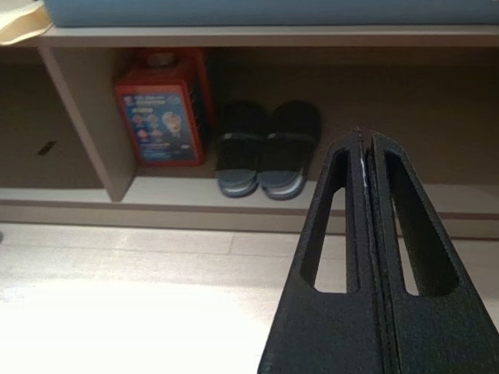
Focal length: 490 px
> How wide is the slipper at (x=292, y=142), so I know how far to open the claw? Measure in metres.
0.101 metres
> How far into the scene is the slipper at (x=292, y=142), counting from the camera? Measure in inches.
39.3 inches
